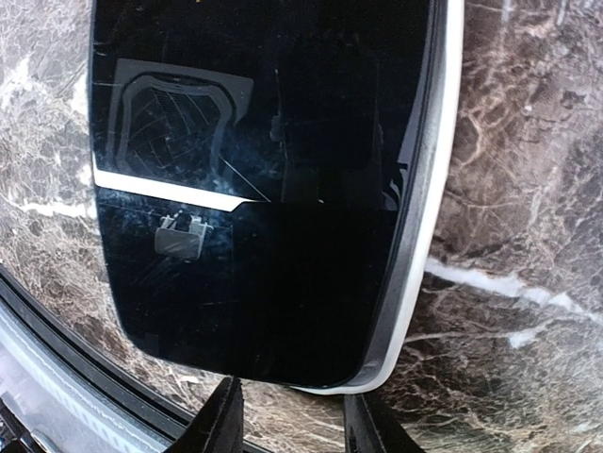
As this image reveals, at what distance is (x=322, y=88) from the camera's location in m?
0.053

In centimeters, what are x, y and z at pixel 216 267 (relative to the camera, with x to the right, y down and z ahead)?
(-1.7, 0.9, 7.1)

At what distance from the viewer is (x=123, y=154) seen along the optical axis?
0.066 m

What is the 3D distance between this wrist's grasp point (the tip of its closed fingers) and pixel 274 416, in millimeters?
29

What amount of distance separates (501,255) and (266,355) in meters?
0.064

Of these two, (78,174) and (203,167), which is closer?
(203,167)

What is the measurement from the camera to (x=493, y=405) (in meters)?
0.081

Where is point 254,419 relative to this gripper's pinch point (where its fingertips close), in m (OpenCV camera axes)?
(-0.016, 0.027, 0.023)

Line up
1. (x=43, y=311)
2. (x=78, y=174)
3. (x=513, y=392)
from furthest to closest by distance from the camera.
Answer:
(x=43, y=311)
(x=78, y=174)
(x=513, y=392)

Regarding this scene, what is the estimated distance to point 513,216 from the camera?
0.210ft

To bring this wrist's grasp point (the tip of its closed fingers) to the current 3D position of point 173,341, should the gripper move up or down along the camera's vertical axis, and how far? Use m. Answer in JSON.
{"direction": "up", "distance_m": 0.020}

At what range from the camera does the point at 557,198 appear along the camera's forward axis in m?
0.059

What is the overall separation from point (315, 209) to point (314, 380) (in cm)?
4.8

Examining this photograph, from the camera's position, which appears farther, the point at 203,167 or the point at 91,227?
the point at 91,227

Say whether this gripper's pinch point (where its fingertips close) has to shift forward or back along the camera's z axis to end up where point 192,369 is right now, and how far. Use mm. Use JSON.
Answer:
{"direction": "forward", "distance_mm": 23}

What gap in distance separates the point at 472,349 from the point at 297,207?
65 millimetres

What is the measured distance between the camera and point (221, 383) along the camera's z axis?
0.282ft

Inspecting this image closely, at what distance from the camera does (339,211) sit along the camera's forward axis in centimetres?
6.1

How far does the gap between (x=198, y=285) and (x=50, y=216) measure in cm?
10.0

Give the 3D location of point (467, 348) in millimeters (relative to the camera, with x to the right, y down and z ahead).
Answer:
(50, 34, 78)

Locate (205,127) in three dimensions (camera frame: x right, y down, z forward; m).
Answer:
(-0.017, -0.020, 0.060)

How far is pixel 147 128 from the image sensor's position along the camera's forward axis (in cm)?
6.3

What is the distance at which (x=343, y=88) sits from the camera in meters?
0.053

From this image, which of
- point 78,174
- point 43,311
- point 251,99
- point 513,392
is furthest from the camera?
point 43,311

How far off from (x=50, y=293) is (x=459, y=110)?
7.80 inches

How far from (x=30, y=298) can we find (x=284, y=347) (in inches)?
7.26

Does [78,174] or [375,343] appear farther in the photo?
[78,174]
